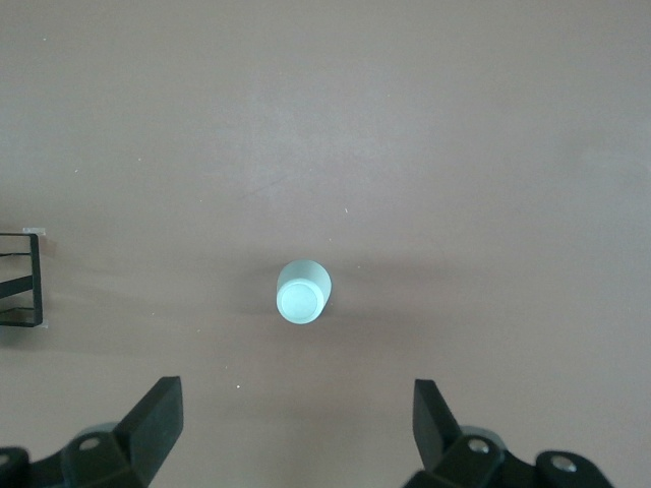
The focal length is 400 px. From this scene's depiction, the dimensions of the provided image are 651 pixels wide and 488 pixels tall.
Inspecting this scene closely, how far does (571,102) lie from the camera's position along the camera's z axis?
518mm

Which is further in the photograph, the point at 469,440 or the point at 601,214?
the point at 601,214

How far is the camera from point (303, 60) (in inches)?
20.15

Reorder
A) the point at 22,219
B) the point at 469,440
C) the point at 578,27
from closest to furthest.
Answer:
1. the point at 469,440
2. the point at 578,27
3. the point at 22,219

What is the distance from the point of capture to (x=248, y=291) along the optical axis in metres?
0.552

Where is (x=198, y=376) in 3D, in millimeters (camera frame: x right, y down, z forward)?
(-188, 190, 569)

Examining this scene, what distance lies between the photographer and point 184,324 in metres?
0.559

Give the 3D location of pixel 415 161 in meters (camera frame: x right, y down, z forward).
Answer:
(0.117, -0.114, 0.529)

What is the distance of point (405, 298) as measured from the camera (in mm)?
554

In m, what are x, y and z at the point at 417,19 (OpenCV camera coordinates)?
(0.116, -0.292, 0.505)

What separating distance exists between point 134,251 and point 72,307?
124 millimetres

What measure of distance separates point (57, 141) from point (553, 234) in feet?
2.260

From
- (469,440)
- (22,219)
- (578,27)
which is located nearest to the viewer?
(469,440)

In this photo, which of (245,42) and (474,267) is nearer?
(245,42)

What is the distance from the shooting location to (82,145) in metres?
0.526

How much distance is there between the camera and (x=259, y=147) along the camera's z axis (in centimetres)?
52.7

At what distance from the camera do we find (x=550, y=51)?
0.510m

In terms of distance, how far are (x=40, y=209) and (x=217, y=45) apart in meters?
0.331

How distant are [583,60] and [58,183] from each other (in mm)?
721

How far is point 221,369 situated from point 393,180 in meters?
0.363

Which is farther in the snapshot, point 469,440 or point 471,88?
point 471,88

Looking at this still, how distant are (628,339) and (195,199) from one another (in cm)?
64.3

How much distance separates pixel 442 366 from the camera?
0.567m
